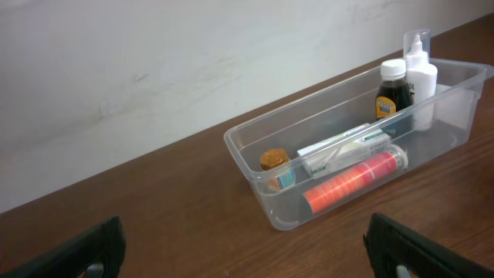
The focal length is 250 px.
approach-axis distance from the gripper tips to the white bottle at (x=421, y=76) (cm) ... 27.6
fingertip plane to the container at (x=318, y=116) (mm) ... 295
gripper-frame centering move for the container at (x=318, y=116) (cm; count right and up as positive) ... [11.1, -6.7]
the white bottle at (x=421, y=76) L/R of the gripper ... right
